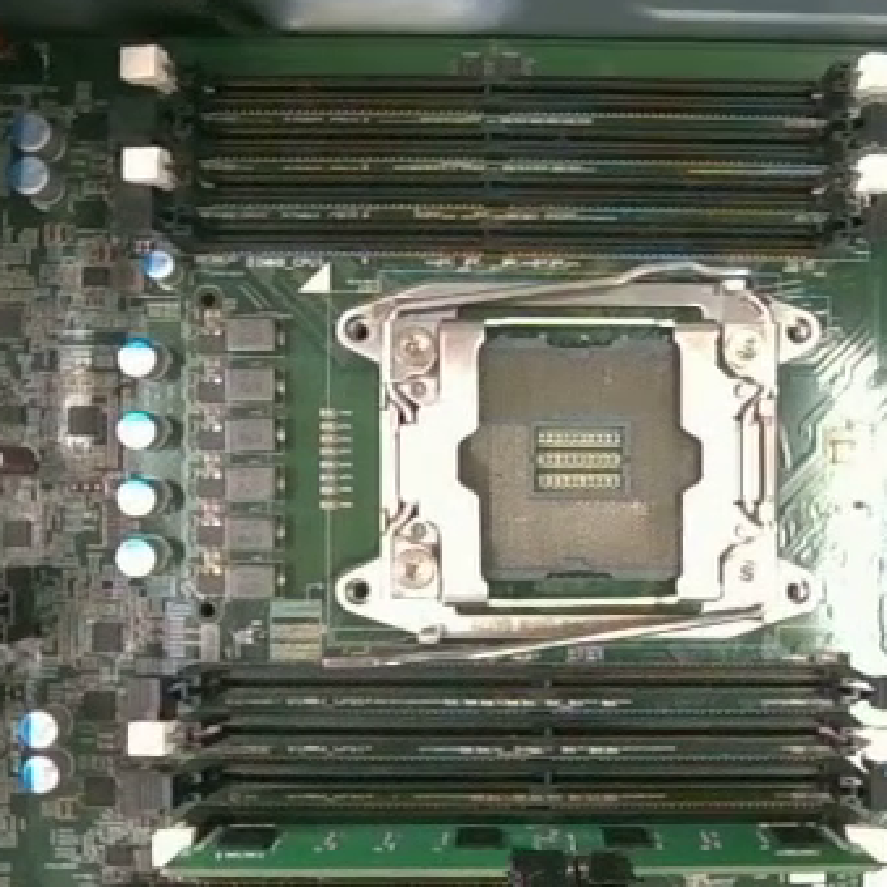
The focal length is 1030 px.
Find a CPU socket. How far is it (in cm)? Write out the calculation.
Position in the image: (582, 461)
Endpoints: (380, 456), (778, 449)
Apparent span = sqrt((778 - 380)^2 + (456 - 449)^2) = 398 px
True span: about 8.4 cm
Distance = focal length * true span / apparent span = 1030 * 8.4 / 398 = 21.7 cm
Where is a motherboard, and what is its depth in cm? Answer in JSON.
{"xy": [459, 453], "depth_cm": 21.8}
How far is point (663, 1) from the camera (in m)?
0.21
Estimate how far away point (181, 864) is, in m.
0.19
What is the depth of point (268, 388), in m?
0.21
